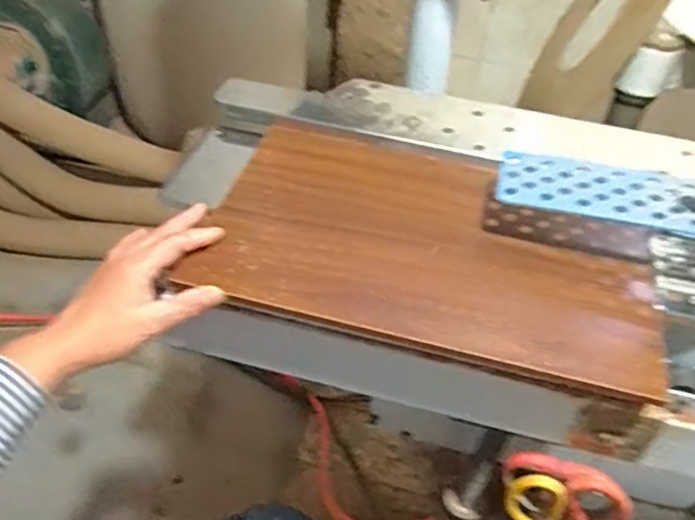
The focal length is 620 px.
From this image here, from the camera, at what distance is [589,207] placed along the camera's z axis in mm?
518

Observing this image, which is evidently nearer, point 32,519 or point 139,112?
point 32,519

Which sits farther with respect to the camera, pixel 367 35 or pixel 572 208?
pixel 367 35

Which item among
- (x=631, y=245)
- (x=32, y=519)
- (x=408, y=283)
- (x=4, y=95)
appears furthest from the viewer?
(x=4, y=95)

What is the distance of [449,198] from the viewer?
593mm

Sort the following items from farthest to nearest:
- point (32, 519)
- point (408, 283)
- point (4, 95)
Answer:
point (4, 95) > point (32, 519) > point (408, 283)

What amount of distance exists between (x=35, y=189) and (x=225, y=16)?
0.771 metres

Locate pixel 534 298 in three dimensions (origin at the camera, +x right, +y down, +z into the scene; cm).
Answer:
(15.4, 3.1, 51.0)

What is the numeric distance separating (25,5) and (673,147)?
1.694 m

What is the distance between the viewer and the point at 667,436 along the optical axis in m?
0.492

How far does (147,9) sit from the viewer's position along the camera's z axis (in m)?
1.846

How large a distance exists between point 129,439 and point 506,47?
170.2cm

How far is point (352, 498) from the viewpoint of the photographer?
1.383 metres

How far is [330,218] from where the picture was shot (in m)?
0.561

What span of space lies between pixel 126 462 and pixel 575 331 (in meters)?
1.195

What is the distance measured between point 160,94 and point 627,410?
75.03 inches

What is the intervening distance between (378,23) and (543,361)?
5.938 ft

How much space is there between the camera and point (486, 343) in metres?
0.474

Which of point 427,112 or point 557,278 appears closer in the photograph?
point 557,278

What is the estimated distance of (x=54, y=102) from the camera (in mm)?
1904

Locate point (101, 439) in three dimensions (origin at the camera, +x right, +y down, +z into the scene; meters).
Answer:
(-0.560, 0.408, 1.416)

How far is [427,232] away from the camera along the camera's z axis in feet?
1.825

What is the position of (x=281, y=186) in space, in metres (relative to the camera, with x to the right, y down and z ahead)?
(-0.062, -0.070, 0.585)
